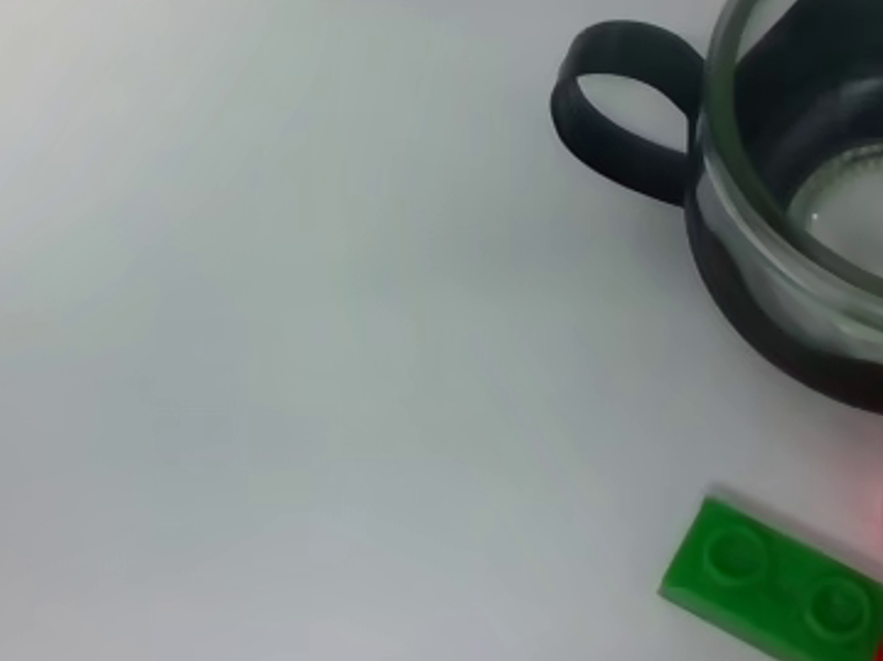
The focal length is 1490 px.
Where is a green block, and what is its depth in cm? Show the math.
Position in the image: (768, 588)
Endpoints: (755, 644), (807, 547)
Size in the image = sqrt((807 - 755)^2 + (644 - 547)^2) = 110 px
Actual size ≈ 1.7 cm
Distance from the camera = focal length * actual size / size in the image = 1490 * 1.7 / 110 = 23.0 cm
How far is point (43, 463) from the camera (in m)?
0.257
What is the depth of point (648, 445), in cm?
24.4
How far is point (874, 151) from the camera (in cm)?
25.9
